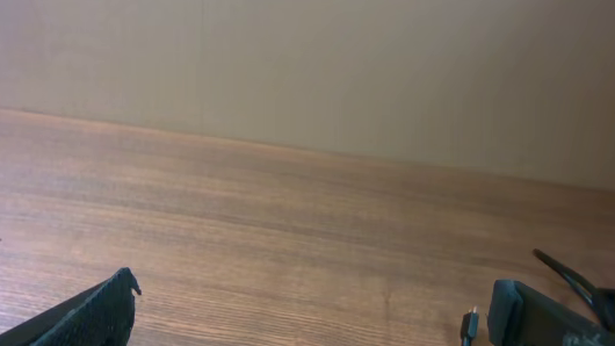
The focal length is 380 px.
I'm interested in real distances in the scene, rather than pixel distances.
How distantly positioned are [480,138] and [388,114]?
16.1 cm

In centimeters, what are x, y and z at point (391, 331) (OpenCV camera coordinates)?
(7.2, 13.4, 32.1)

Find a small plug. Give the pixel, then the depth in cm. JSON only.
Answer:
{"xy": [468, 325], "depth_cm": 31.3}

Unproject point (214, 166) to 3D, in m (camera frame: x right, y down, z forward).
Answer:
(-0.135, -0.010, 0.550)

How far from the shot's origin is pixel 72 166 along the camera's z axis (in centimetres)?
50.6

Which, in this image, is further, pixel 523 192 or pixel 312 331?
pixel 523 192

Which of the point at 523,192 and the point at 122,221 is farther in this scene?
the point at 523,192

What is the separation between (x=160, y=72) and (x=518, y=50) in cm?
55.7

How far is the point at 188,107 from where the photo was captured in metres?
0.631

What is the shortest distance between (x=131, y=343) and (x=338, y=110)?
17.13 inches

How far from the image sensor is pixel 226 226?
0.426 metres

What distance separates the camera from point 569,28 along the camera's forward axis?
0.525 m

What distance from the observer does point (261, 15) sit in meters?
0.554

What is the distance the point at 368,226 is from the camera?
17.90 inches

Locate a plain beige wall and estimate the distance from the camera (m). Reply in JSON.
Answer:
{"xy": [297, 45], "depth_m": 0.569}

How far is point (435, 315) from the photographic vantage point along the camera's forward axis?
0.342m

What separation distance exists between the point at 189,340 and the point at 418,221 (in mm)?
302

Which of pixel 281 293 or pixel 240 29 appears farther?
pixel 240 29

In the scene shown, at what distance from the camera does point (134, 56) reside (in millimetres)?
600
